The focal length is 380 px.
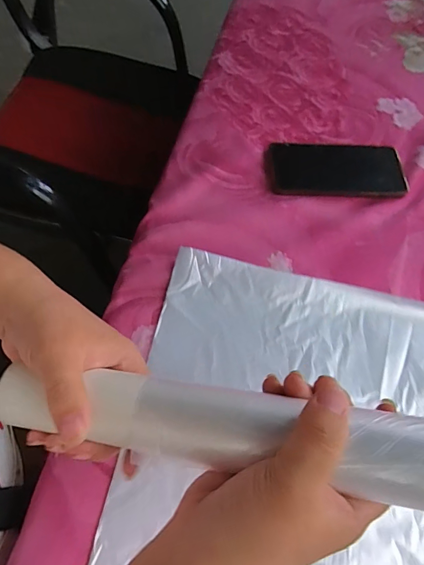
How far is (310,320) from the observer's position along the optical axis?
38.1cm

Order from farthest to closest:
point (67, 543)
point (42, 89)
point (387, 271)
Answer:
1. point (42, 89)
2. point (387, 271)
3. point (67, 543)

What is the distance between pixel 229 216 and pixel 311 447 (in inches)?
12.36

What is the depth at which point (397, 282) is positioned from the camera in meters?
0.417

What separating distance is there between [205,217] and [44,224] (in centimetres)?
34.2

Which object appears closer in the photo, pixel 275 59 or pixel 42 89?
pixel 275 59

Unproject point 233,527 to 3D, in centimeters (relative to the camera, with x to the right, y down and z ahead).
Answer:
(0.9, 10.0, 15.7)

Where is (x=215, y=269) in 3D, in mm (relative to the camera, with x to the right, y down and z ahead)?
(3, -13, 390)

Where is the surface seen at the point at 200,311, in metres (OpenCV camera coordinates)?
(-0.012, 0.028, 0.377)

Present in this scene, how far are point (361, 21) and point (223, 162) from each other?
35.8cm

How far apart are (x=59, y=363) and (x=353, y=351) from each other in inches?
10.96

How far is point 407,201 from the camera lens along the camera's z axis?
17.86 inches

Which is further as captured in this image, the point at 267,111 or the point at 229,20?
the point at 229,20

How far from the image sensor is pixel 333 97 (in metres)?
0.523

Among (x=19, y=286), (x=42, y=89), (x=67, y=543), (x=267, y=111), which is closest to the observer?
(x=19, y=286)

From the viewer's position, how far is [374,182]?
0.453 meters

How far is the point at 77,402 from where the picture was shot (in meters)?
0.188

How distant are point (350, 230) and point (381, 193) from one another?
64 millimetres

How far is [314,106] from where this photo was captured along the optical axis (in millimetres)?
516

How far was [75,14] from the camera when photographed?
4.318 ft

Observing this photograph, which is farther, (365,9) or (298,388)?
(365,9)

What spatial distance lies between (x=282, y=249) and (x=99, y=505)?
0.295m

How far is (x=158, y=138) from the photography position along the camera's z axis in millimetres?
835
